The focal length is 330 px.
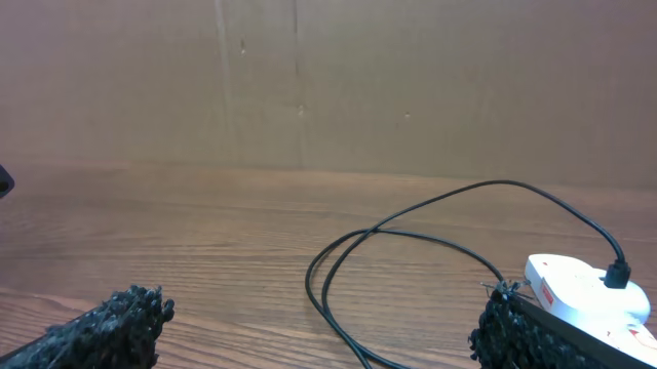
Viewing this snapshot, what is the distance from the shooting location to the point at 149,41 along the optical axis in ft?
2.002

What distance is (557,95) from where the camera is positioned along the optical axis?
523 millimetres

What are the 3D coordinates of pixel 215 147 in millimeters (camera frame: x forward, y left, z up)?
(673, 223, 73)

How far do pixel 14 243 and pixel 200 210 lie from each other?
0.242 meters

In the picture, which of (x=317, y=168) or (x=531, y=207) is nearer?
(x=531, y=207)

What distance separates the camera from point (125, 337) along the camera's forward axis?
78 millimetres

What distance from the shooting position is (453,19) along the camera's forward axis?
509 mm

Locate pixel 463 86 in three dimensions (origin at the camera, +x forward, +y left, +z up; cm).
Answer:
(54.3, -22.6, 15.8)

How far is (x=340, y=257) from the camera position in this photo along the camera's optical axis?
15.83 inches

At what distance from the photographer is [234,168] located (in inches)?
26.44

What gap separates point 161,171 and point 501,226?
614mm

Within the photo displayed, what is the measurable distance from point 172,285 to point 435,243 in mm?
317

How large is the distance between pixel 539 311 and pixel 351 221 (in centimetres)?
40.1

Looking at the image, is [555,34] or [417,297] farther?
[555,34]

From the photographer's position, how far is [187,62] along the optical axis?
2.011 feet

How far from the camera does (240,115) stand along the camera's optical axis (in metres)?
0.637

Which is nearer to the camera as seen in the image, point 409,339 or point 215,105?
point 409,339

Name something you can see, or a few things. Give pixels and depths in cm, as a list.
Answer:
- brown cardboard wall [307,83]: 58.9 cm
